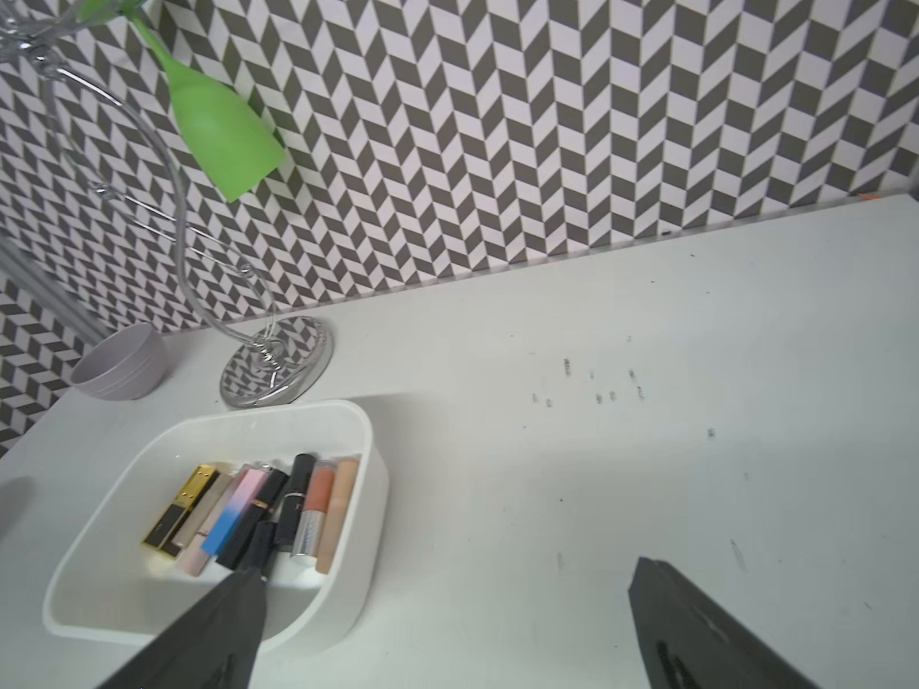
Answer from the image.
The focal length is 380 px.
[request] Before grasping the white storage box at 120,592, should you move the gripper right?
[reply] No
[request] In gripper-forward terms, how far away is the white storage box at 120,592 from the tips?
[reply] ~0.139 m
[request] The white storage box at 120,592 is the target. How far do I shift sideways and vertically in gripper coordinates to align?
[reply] Left 0.253 m and down 0.211 m
